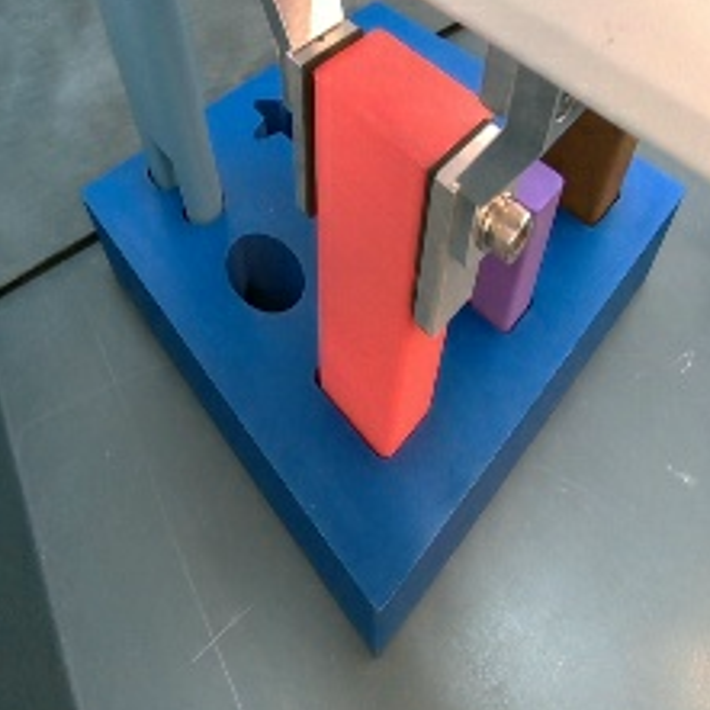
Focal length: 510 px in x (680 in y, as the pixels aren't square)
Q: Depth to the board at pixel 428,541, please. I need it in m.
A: The board at pixel 428,541 sits about 0.181 m away.
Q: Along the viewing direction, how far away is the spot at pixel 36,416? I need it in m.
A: Estimated at 0.263 m.
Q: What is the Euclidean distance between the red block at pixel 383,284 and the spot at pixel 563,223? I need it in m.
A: Estimated: 0.155 m.
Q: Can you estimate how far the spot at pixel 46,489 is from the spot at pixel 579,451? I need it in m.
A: I get 0.262 m.
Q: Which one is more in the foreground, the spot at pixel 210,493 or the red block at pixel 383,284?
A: The red block at pixel 383,284 is the nearer one.
